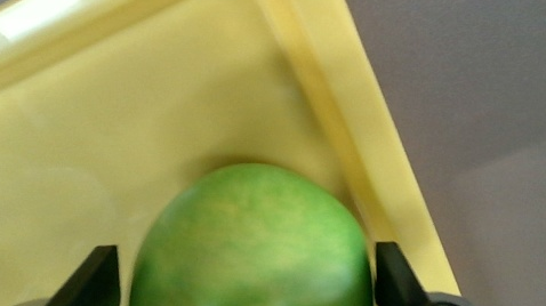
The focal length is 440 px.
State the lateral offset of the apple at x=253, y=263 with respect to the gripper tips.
0.004 meters right, more or less.

